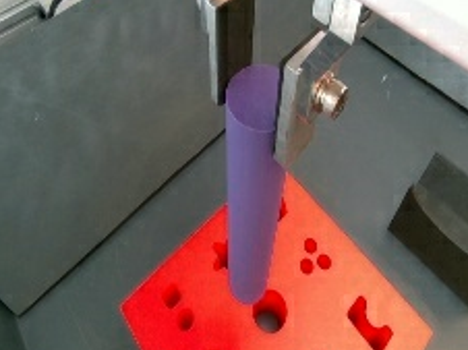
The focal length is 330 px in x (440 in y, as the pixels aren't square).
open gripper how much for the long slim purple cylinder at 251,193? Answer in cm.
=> 3.1 centimeters
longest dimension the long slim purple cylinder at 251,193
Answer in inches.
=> 5.7 inches
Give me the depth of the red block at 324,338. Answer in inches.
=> 12.7 inches
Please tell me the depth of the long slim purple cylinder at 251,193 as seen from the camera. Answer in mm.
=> 171 millimeters
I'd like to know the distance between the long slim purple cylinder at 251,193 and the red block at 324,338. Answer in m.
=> 0.205 meters
